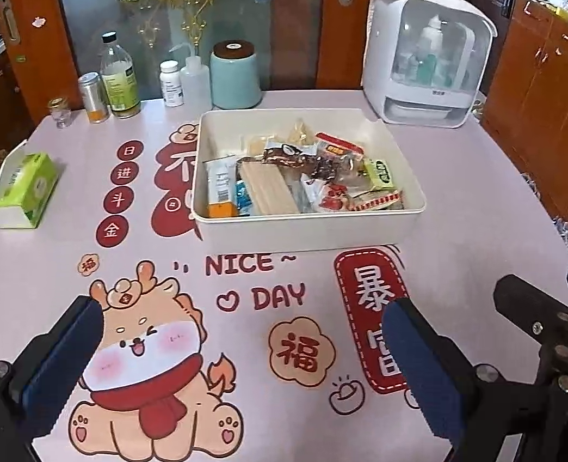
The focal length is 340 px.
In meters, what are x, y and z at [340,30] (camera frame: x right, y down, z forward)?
(0.148, -0.467, 0.684)

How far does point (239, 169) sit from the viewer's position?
48.9 centimetres

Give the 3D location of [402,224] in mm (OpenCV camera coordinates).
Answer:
(165, -7, 446)

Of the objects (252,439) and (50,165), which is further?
(50,165)

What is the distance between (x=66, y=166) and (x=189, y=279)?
0.38 meters

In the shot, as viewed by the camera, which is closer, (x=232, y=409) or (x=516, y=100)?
(x=232, y=409)

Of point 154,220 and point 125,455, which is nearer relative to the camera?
point 125,455

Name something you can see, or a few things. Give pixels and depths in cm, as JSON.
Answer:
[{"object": "shallow cream tray", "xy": [308, 226], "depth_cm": 42.0}, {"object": "small green packet", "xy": [379, 172], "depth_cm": 51.4}, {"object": "orange-bottomed pouch", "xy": [220, 190], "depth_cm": 45.7}, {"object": "dark brown packet", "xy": [308, 159], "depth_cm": 50.1}, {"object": "red-and-white packet", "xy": [342, 195], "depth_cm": 47.3}]

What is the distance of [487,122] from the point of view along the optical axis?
2071mm

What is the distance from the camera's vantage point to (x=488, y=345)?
1.295 ft

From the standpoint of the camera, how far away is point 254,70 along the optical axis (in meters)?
0.64

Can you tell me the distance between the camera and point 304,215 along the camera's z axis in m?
0.40

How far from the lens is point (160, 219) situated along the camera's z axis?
493 mm

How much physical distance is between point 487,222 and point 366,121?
0.29 m

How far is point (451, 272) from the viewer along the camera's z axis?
0.47 m

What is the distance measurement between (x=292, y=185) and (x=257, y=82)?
29.8cm

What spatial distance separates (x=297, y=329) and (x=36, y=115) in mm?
856

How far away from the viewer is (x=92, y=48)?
602mm
